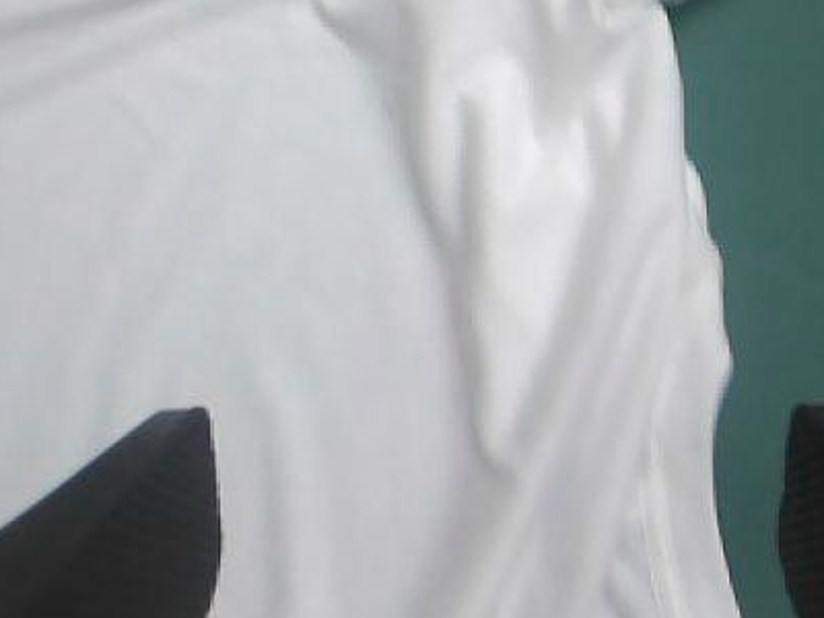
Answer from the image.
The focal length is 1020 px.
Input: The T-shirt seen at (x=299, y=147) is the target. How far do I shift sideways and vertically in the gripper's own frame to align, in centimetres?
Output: To center the T-shirt seen at (x=299, y=147) on the tool axis, the gripper moves 7.6 centimetres to the left and 4.7 centimetres down.
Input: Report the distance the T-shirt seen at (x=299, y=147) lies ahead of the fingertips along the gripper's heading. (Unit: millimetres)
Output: 289 millimetres ahead.
